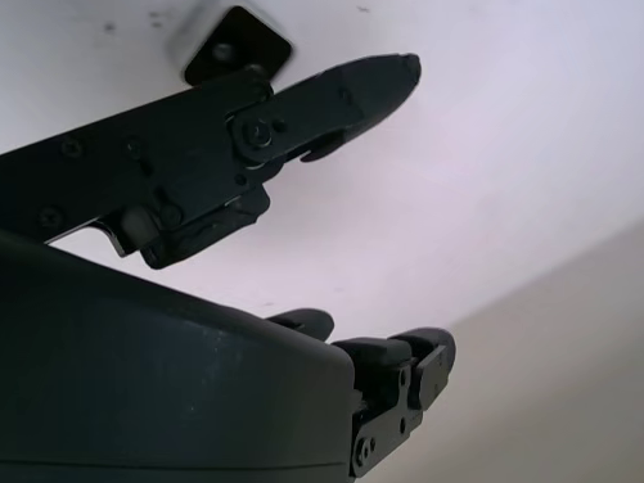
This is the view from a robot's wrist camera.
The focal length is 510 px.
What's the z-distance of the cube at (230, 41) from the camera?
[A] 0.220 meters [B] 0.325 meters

A

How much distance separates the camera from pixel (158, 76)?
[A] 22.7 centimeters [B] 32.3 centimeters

A

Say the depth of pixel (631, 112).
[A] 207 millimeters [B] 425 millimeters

B

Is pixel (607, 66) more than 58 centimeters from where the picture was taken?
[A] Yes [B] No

B

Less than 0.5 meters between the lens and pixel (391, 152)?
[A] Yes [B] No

A

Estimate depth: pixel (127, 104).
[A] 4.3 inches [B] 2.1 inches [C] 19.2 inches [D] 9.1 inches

D

